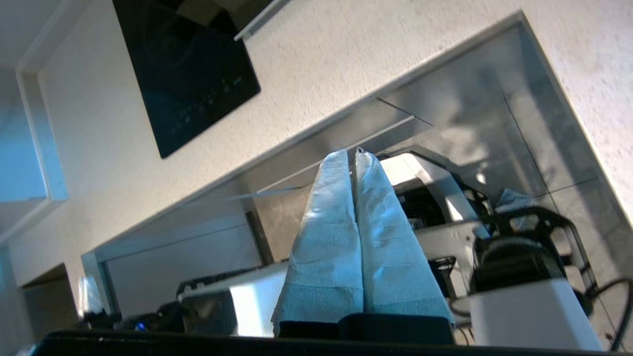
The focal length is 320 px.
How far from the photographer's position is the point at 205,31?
621 mm

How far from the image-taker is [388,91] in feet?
1.56

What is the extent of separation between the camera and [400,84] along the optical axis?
0.46 meters

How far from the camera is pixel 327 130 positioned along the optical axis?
556mm
